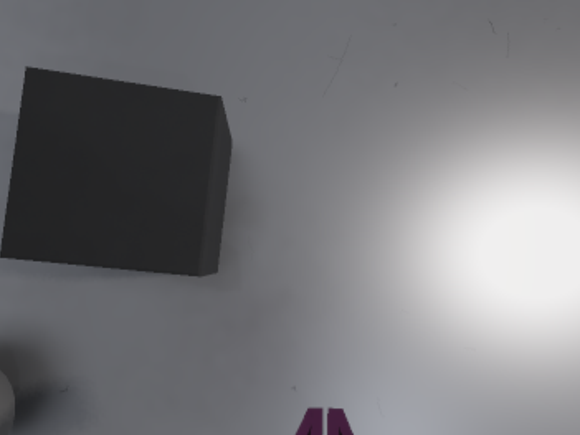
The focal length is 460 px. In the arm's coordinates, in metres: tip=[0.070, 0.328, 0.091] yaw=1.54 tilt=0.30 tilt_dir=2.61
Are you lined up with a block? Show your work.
Block: pixel (118, 176)
Where the gripper would land: (298, 361)
Error right in the image ≈ -0.056 m
Error up in the image ≈ 0.062 m
Image right, in the arm's axes = (cos(yaw), sin(yaw)) = (cos(1.54), sin(1.54)) = (0.031, 1.000)
Image up, in the arm's axes = (-sin(yaw), cos(yaw)) = (-1.000, 0.031)
Move = error right · image right + error up · image up = -0.056 · (0.031, 1.000) + 0.062 · (-1.000, 0.031) = (-0.064, -0.054) m
Target = tip + move = (0.070, 0.328) + (-0.064, -0.054) = (0.006, 0.274) m
Length of the move = √((-0.064)² + (-0.054)²) = 0.084 m
Lined up (within 0.02 m)? 0.084 ≥ 0.02, so no
